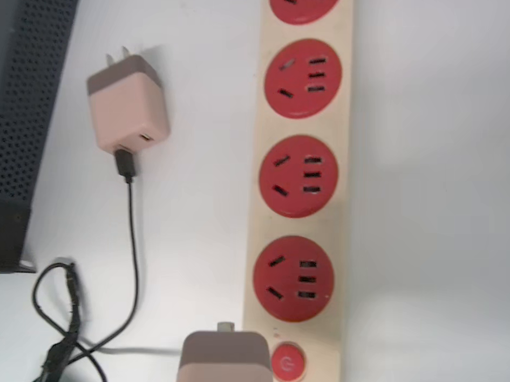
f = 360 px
1. If the pink adapter and the power strip were packed into a tray keeping their left-to-right order from the photo, which end would the pink adapter go in, left or right?
a: left
b: right
a
2. If objects were handed over in order from the top of the image to the bottom, which of the pink adapter or the power strip would be handed over last?
a: the pink adapter
b: the power strip
b
3. If I tell a helper to swap the pink adapter with the power strip, in which direction would they carry the power strip across the image, left or right?
a: left
b: right
a
4. A graduated filter darkens the photo progressively toward its bottom edge. Which of the power strip or the pink adapter gets darkened more?
a: the power strip
b: the pink adapter
a
